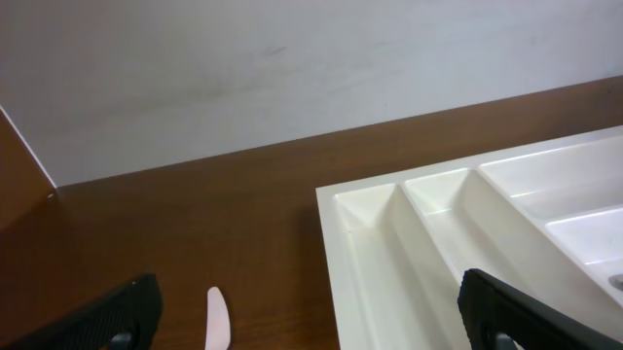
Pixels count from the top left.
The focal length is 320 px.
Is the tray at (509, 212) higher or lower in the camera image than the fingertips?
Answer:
higher
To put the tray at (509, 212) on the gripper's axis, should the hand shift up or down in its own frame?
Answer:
down
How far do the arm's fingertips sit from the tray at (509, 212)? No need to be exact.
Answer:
26 centimetres
